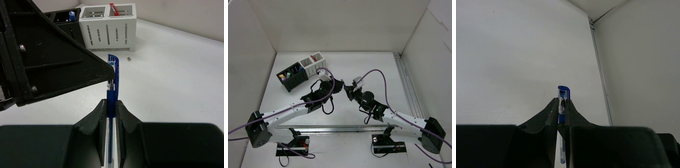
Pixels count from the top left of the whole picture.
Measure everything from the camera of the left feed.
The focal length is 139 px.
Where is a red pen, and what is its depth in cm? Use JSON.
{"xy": [113, 8], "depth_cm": 46.9}
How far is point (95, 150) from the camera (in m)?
0.068
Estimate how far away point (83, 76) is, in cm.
12.1
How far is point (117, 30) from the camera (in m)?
0.449
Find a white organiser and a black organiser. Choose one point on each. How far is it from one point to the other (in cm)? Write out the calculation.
White organiser: at (108, 29), depth ≈ 45.0 cm
Black organiser: at (65, 18), depth ≈ 49.3 cm
Difference across the image ≈ 16.7 cm
Depth difference = 49.3 − 45.0 = 4.3 cm
Distance = √(difference across the image² + depth difference²) = √(16.7² + 4.3²) = 17.2 cm
